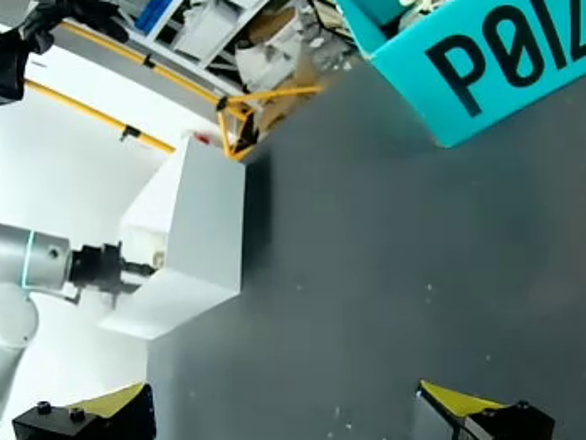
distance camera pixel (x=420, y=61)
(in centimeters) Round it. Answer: 29 centimeters
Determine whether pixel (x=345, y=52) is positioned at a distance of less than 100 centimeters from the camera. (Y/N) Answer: N
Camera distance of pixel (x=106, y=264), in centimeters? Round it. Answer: 53 centimeters
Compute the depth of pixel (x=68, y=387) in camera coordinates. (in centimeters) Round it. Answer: 118 centimeters
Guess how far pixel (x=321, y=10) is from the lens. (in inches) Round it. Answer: 60 inches
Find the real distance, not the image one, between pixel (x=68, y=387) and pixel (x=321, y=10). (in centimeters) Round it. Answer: 208 centimeters
